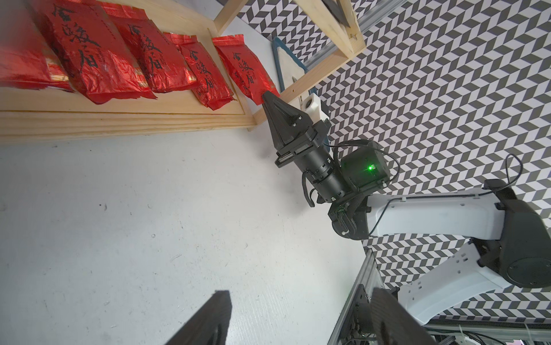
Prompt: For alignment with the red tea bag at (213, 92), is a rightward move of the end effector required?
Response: no

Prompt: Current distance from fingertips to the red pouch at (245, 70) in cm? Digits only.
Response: 30.1

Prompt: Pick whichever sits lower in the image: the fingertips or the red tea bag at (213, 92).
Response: the fingertips

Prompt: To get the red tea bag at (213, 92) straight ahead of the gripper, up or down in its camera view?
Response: up

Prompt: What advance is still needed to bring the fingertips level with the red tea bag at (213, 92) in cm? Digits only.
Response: 23.4

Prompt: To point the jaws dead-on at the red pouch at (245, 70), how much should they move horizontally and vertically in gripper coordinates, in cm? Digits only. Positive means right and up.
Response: -7.0, 10.2

